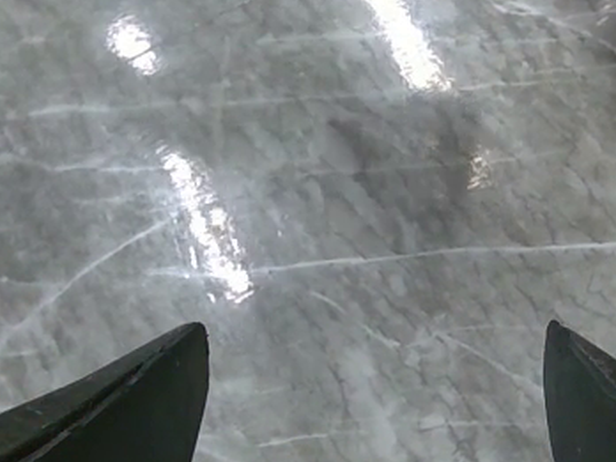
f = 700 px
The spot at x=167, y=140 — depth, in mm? The spot at x=167, y=140 sits 336 mm from the camera.
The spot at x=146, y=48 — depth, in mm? The spot at x=146, y=48 sits 345 mm from the camera.
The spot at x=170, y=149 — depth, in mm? The spot at x=170, y=149 sits 335 mm from the camera.
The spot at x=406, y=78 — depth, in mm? The spot at x=406, y=78 sits 316 mm from the camera.
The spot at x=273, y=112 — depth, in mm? The spot at x=273, y=112 sits 327 mm from the camera.
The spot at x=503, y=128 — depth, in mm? The spot at x=503, y=128 sits 304 mm from the camera.
